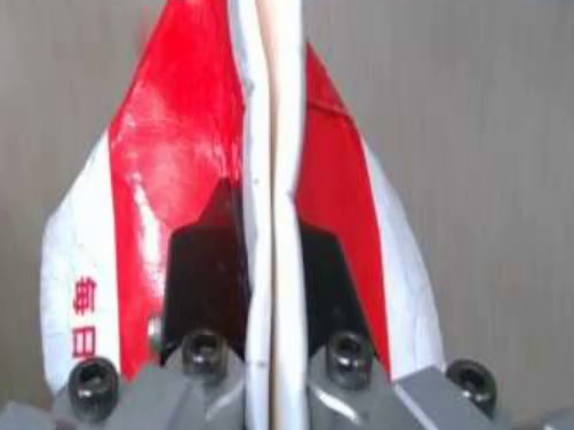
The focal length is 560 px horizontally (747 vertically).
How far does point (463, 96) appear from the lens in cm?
30.0

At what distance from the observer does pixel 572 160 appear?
0.941ft

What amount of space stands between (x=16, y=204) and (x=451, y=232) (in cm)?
19.9

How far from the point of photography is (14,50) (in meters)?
0.288

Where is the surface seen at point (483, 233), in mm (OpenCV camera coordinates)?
(84, 6, 263)

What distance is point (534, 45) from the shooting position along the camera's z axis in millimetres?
322

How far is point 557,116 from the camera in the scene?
29.9cm

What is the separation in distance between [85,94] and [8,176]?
0.052 meters

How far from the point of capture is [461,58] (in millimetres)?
312

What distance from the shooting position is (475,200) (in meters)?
0.270

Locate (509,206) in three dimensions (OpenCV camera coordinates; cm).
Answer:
(9.8, -0.3, 27.0)

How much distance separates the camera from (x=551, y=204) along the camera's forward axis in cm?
27.4

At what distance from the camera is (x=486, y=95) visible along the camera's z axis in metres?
0.301

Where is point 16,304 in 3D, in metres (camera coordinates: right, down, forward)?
(-0.116, 0.029, 0.223)

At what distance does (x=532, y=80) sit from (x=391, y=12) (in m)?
0.077
